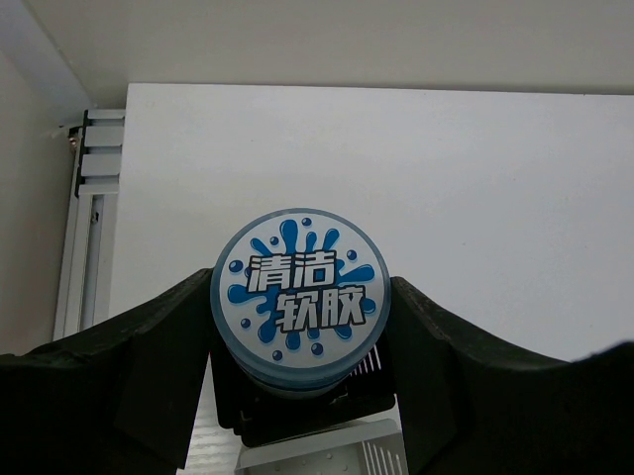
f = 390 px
The depth at the surface at (161, 347) is 9.4 cm.
The surface at (553, 36) and the surface at (469, 14) sit about 9.3 cm from each other.
Along the camera's viewing axis, the surface at (602, 317) is 32.4 cm out.
Relative to the camera, the surface at (469, 14) is deeper than the surface at (209, 418) by 6.5 cm.
